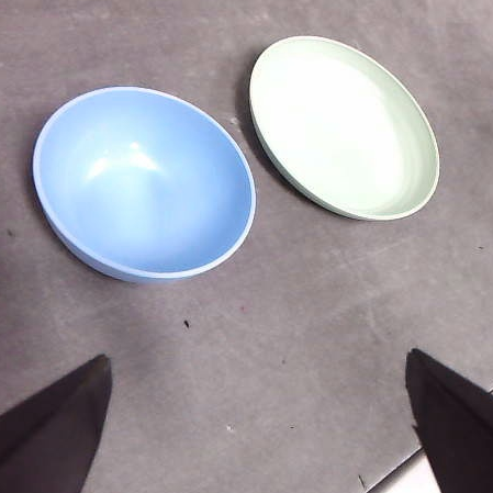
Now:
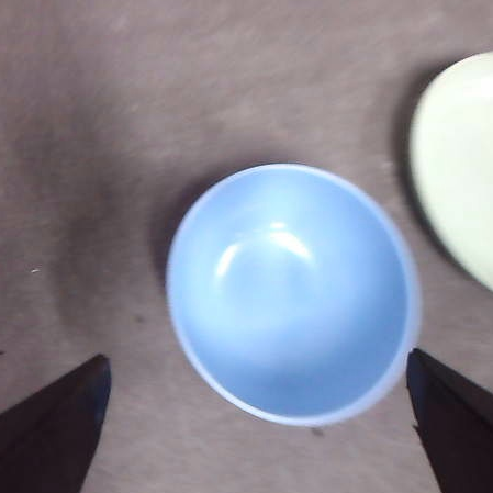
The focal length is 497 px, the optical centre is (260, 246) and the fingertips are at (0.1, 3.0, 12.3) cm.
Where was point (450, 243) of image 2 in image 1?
[287, 169]
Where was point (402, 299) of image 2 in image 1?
[246, 196]
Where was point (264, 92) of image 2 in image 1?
[122, 59]
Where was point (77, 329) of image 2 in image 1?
out of view
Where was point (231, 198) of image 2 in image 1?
[85, 113]
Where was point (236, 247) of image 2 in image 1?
[97, 164]
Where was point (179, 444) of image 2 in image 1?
[55, 336]
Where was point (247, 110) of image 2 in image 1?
[107, 71]
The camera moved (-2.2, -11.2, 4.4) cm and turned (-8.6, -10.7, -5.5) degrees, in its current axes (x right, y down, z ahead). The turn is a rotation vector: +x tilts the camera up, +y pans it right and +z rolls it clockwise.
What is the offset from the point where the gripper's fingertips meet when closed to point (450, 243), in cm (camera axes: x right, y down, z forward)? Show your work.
Match in image 1: (287, 169)
Lens distortion: small
With the camera's turn undone = (287, 169) rotated by (8.6, 10.7, 5.5) degrees = (397, 94)
Disparity in y = 94 - 243 = -149 px
Pixels from centre = 94 - 246 = -152 px
Depth = (focal length * move down - pixels from centre * move ahead) / disparity = (497 * (-11.2) - (-152) * 4.4) / (-149) = (-5566.4 - (-668.8)) / (-149) = -4897.6 / (-149) = 32.9 cm
Right of the camera = (x - centre x) * depth / focal length = (450 - 260) * 32.9 / 497 = 12.6 cm
Down from the camera = (y - centre y) * depth / focal length = (243 - 246) * 32.9 / 497 = -0.2 cm
From the fingertips = (right, down, depth) - fingertips = (12.6, -0.2, 32.9) - (0.1, 3.0, 12.3) = (12.5, -3.2, 20.6) cm
Between the fingers? no
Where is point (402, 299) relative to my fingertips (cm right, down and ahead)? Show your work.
Match in image 1: (246, 196)
Lens distortion: small
With the camera's turn undone = (246, 196) rotated by (8.6, 10.7, 5.5) degrees = (349, 121)
Disparity in y = 121 - 299 = -178 px
Pixels from centre = 121 - 246 = -125 px
Depth = (focal length * move down - pixels from centre * move ahead) / disparity = (497 * (-11.2) - (-125) * 4.4) / (-178) = (-5566.4 - (-550)) / (-178) = -5016.4 / (-178) = 28.2 cm
Right of the camera = (x - centre x) * depth / focal length = (402 - 260) * 28.2 / 497 = 8.1 cm
Down from the camera = (y - centre y) * depth / focal length = (299 - 246) * 28.2 / 497 = 3.0 cm
From the fingertips = (right, down, depth) - fingertips = (8.1, 3.0, 28.2) - (0.1, 3.0, 12.3) = (8.0, 0.0, 15.9) cm
Between the fingers? no
